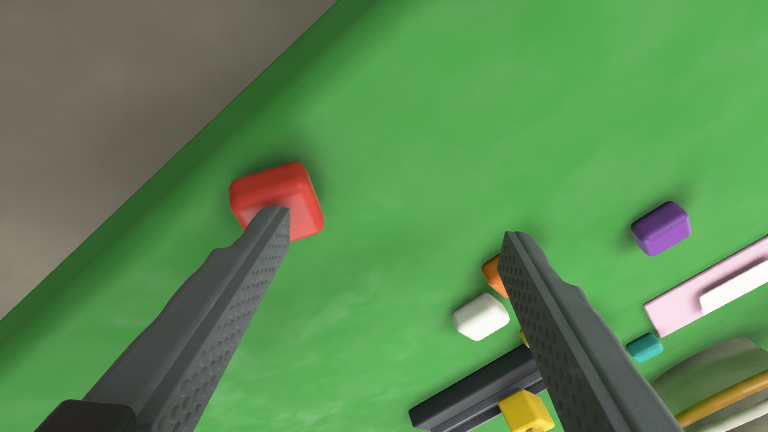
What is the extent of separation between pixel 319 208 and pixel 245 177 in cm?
3.2

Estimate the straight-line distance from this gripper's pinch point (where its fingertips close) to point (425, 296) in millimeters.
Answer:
124

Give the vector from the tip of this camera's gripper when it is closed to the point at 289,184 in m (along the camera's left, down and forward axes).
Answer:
(0.040, -0.021, -0.003)

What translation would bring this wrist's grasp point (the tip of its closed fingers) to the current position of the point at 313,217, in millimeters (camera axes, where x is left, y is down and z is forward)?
(33, -8, 10)

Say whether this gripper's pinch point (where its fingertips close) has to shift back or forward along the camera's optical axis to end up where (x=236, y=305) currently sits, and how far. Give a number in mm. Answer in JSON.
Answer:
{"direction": "back", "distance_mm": 57}

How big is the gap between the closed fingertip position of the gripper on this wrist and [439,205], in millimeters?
61

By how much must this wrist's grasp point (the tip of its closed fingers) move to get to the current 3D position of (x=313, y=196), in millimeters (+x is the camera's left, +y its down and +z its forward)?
(32, -16, 5)

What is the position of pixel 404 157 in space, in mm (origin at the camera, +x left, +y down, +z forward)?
(-9, -26, 193)

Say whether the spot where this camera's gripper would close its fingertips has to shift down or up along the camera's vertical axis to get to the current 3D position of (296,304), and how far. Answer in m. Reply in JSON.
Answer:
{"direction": "down", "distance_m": 0.041}

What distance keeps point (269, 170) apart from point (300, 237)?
0.103 feet

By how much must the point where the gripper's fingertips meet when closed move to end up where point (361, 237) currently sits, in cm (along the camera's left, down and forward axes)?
(1.6, 0.2, 5.5)

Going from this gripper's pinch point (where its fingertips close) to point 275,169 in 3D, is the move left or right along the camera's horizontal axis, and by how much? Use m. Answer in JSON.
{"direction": "left", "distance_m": 0.047}

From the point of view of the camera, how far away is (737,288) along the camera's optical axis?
41.7 centimetres

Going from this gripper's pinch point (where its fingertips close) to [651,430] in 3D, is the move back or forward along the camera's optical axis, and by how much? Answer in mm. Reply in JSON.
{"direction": "back", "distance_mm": 87}

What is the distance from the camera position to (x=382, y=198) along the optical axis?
20.7 centimetres

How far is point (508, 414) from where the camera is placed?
384 millimetres

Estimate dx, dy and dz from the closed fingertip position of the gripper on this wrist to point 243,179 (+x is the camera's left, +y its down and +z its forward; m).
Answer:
(0.059, -0.023, 0.002)

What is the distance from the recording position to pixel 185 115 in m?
0.927

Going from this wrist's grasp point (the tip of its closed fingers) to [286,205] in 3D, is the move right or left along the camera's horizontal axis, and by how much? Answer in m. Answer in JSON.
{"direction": "left", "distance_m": 0.042}

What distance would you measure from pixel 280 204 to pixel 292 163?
0.018 meters
